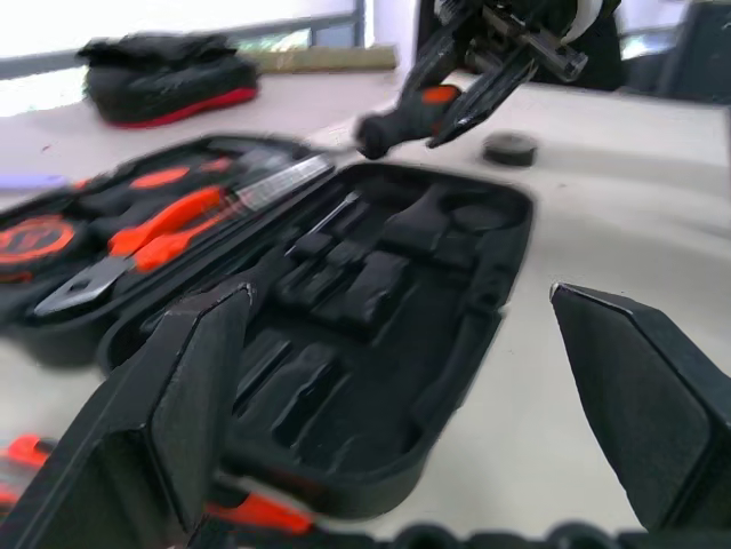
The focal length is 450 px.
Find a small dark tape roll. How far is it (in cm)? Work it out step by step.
Pixel: (506, 149)
Endpoints: (485, 145), (535, 153)
Size in the image = √((535 − 485)² + (153 − 145)²) = 51 px
True size ≈ 4.6 cm
Depth = focal length × true size ÷ size in the image = 450 × 4.6 ÷ 51 = 40.6 cm
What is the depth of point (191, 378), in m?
0.069
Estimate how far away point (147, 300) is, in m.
0.200
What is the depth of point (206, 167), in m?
0.319
